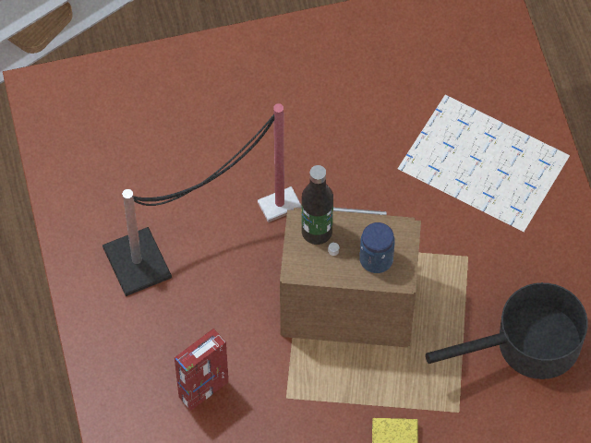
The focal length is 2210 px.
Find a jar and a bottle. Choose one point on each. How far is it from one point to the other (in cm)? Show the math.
Jar: pixel (377, 247), depth ≈ 414.1 cm
Bottle: pixel (317, 208), depth ≈ 412.8 cm
Difference across the image ≈ 13.5 cm
Depth difference = 414.1 − 412.8 = 1.3 cm
Total distance = √(difference across the image² + depth difference²) = √(13.5² + 1.3²) = 13.6 cm
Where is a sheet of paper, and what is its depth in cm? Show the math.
Position in the image: (484, 162)
Edges: (421, 131), (546, 193)
Size in pixels = √((546 − 421)² + (193 − 131)²) = 140 px
True size ≈ 29.5 cm
Depth = focal length × true size ÷ size in pixels = 2210 × 29.5 ÷ 140 = 465.7 cm
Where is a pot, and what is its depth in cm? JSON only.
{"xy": [534, 332], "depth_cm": 442.9}
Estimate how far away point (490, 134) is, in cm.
465.1
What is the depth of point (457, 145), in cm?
463.8
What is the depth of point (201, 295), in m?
4.47
